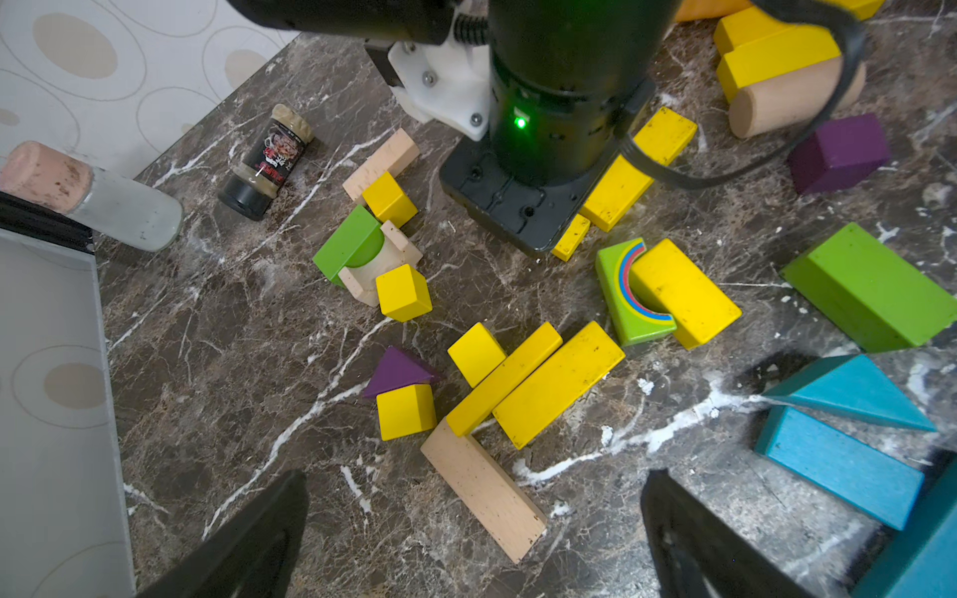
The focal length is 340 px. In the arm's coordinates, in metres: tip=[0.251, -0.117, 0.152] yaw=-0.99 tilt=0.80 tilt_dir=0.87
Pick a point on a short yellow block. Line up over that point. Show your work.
Short yellow block: pixel (673, 287)
Going straight down, the gripper lands at: (533, 440)
Gap right in the image ≈ 0.089 m
Gap up in the image ≈ 0.083 m
Image right, in the arm's axes = (cos(yaw), sin(yaw)) = (cos(-0.99), sin(-0.99)) = (0.549, -0.836)
Image up, in the arm's axes = (-sin(yaw), cos(yaw)) = (0.836, 0.549)
Move = gap right * image right + gap up * image up = 0.089 * (0.549, -0.836) + 0.083 * (0.836, 0.549) = (0.118, -0.029) m
New position = tip + move = (0.251, -0.117) + (0.118, -0.029) = (0.369, -0.146) m
Length of the move = sqrt(0.118^2 + (-0.029)^2) = 0.122 m
Already lined up (within 0.02 m)? 0.122 >= 0.02, so no
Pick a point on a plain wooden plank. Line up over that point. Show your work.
Plain wooden plank: pixel (506, 512)
Going straight down, the gripper lands at: (533, 440)
Gap right in the image ≈ -0.019 m
Gap up in the image ≈ -0.040 m
Image right, in the arm's axes = (cos(yaw), sin(yaw)) = (cos(-0.99), sin(-0.99)) = (0.549, -0.836)
Image up, in the arm's axes = (-sin(yaw), cos(yaw)) = (0.836, 0.549)
Move = gap right * image right + gap up * image up = -0.019 * (0.549, -0.836) + (-0.040) * (0.836, 0.549) = (-0.044, -0.006) m
New position = tip + move = (0.251, -0.117) + (-0.044, -0.006) = (0.207, -0.123) m
Length of the move = sqrt((-0.044)^2 + (-0.006)^2) = 0.044 m
Already lined up (within 0.02 m)? 0.044 >= 0.02, so no
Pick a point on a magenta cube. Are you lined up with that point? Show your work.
Magenta cube: pixel (835, 158)
Going straight down, the gripper lands at: (533, 440)
Gap right in the image ≈ 0.182 m
Gap up in the image ≈ 0.146 m
Image right, in the arm's axes = (cos(yaw), sin(yaw)) = (cos(-0.99), sin(-0.99)) = (0.549, -0.836)
Image up, in the arm's axes = (-sin(yaw), cos(yaw)) = (0.836, 0.549)
Move = gap right * image right + gap up * image up = 0.182 * (0.549, -0.836) + 0.146 * (0.836, 0.549) = (0.222, -0.072) m
New position = tip + move = (0.251, -0.117) + (0.222, -0.072) = (0.473, -0.189) m
Length of the move = sqrt(0.222^2 + (-0.072)^2) = 0.233 m
Lined up (within 0.02 m)? 0.233 >= 0.02, so no
